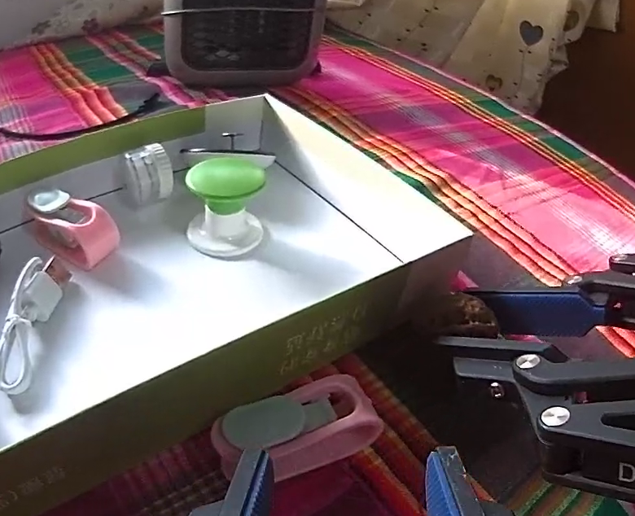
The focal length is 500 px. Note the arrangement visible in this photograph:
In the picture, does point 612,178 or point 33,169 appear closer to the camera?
point 33,169

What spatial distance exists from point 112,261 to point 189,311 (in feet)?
0.147

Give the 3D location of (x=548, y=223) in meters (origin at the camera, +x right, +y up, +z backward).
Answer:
(0.135, 0.024, -0.274)

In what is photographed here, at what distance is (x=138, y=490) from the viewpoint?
0.125 metres

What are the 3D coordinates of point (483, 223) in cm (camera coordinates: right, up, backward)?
(8.9, 2.0, -26.2)

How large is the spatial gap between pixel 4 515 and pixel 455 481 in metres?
0.115

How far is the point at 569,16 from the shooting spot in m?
0.832

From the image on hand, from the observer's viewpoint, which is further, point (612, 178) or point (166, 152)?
point (612, 178)

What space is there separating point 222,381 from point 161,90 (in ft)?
0.928

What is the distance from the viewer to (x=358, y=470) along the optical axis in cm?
14.1

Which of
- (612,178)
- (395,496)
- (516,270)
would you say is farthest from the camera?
(612,178)

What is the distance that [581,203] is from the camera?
0.307 m

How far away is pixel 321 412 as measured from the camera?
0.140 meters

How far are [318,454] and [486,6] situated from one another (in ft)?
2.847

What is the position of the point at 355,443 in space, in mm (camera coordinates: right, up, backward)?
(11, -53, -138)

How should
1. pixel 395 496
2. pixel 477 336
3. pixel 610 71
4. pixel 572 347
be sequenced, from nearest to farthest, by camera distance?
1. pixel 395 496
2. pixel 477 336
3. pixel 572 347
4. pixel 610 71

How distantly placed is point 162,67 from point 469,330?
0.328 meters

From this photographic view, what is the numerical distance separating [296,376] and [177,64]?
27.3 cm

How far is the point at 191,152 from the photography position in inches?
8.95

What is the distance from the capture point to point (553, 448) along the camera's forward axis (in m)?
0.100

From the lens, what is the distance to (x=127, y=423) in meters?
0.115

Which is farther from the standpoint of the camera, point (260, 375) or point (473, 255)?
point (473, 255)

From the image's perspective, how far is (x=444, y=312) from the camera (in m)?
0.176
